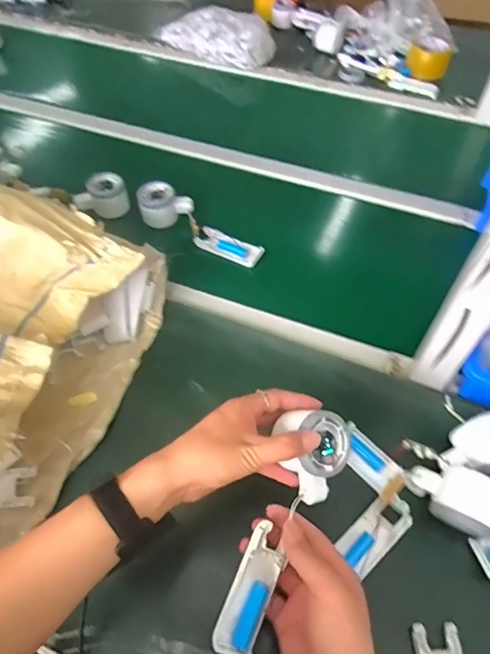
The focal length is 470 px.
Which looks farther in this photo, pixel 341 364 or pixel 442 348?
pixel 341 364

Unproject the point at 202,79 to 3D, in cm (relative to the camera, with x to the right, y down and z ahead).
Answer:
(-10.9, -64.1, 121.5)

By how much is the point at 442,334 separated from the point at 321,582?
286 mm

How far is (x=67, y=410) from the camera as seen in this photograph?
1.874ft

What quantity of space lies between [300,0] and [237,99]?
354 mm

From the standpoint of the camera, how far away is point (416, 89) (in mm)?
1095

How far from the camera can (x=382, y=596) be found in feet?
1.599

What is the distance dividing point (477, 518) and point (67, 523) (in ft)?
1.259

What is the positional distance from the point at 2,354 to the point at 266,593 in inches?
13.52

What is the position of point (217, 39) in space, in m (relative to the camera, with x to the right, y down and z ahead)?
(-0.068, -0.704, 1.149)

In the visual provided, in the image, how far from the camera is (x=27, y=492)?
50.9 cm

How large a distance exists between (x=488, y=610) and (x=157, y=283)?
525mm

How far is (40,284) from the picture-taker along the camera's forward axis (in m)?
0.562

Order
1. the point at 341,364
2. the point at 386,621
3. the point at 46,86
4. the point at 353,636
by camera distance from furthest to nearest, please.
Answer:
the point at 46,86 > the point at 341,364 > the point at 386,621 > the point at 353,636

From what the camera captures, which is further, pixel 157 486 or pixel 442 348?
pixel 442 348

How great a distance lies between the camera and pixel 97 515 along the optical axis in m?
0.361

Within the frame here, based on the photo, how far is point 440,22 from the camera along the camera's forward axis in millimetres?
1194

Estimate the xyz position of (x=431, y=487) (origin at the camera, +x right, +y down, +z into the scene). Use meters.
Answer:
(0.192, 0.166, 0.483)

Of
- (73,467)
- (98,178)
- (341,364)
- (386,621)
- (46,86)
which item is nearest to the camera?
(386,621)

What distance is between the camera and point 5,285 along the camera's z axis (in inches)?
21.47

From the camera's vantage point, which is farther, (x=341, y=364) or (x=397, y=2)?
(x=397, y=2)

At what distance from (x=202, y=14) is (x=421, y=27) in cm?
55.7

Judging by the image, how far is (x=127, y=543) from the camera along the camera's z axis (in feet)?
1.218
